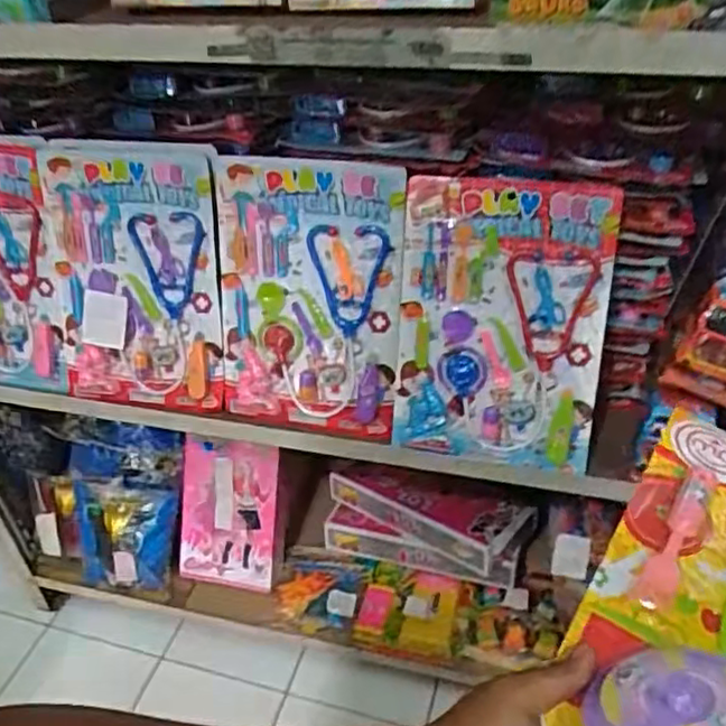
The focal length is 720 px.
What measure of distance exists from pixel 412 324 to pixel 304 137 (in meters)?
0.340

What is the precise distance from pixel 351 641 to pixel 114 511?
585mm

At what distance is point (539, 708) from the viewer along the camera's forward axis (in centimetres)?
38.6

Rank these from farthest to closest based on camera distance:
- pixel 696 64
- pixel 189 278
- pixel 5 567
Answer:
pixel 5 567 → pixel 189 278 → pixel 696 64

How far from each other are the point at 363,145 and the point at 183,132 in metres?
0.301

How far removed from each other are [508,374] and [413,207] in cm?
26.6

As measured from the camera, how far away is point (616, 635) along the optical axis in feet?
1.386

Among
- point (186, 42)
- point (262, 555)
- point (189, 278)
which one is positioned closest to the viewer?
point (186, 42)

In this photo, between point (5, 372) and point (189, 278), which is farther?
point (5, 372)

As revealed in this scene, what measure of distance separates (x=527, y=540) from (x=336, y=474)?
1.420 feet

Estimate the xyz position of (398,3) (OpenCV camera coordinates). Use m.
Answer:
(0.042, -0.424, 0.848)

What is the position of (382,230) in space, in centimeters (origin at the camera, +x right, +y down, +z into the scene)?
(2.8, -18.7, 101.1)

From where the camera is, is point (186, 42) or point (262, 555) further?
point (262, 555)

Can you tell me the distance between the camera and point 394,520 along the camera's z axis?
1535 mm

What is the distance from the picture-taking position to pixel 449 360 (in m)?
1.020

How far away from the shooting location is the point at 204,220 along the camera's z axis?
1.102 m

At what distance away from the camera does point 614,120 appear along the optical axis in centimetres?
92.8

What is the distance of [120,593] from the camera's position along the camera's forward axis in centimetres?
159.4

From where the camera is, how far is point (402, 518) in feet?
5.001

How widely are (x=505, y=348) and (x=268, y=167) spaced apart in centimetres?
44.3

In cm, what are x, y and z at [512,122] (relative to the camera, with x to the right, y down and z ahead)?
(20.3, -32.6, 97.3)

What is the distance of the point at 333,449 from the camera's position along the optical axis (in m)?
1.127

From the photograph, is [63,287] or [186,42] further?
[63,287]
